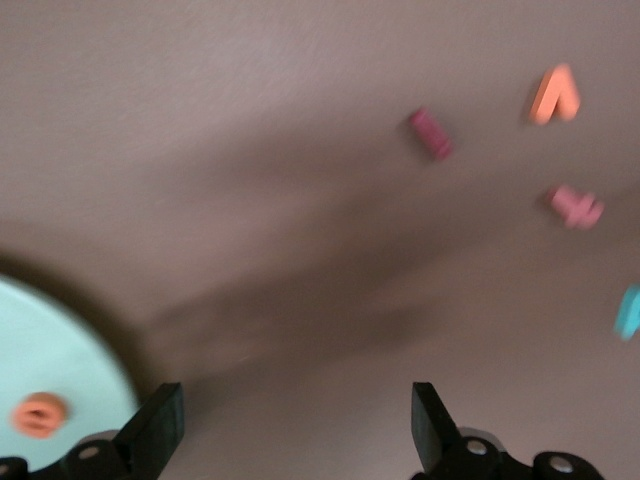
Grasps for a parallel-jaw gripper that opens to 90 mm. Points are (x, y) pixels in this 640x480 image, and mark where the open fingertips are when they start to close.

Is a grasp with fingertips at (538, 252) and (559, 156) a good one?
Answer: No

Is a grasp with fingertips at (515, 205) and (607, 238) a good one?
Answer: No

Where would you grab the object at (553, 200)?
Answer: [[554, 239], [585, 175]]

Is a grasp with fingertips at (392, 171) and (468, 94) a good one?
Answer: Yes

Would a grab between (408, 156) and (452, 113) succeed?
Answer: Yes

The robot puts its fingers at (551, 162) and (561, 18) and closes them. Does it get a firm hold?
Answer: Yes

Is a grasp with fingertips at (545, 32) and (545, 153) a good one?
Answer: Yes

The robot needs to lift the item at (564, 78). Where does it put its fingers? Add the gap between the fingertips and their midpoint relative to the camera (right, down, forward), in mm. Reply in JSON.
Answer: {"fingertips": [[547, 139], [554, 47]], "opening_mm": 46, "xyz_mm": [120, -78, 202]}

